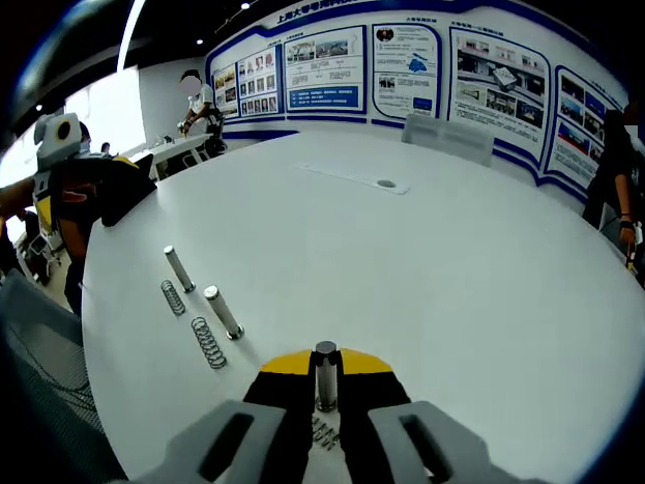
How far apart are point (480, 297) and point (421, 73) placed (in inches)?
82.89

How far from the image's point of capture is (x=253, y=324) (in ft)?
0.597

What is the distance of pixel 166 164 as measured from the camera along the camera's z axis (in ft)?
6.493

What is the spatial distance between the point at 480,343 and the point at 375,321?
0.108 meters

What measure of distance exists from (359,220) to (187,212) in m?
0.327

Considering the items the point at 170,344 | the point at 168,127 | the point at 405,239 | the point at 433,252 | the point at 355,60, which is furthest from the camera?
the point at 168,127

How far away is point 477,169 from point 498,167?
1.313 m

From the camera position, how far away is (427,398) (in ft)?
0.388

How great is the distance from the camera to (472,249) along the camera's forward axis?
0.258m

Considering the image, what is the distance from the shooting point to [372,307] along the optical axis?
7.68 inches

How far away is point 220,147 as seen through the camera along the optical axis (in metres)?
2.576

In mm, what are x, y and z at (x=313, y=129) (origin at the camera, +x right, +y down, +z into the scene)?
(-122, -1407, 2467)

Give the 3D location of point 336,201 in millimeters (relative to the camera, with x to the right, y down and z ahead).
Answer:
(25, -70, 372)

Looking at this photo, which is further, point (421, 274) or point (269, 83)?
point (269, 83)

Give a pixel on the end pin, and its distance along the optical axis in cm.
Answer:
(324,386), 11.4 cm

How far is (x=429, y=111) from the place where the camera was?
156.1 centimetres

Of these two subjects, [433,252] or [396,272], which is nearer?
[396,272]

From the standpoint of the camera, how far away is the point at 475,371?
0.414ft
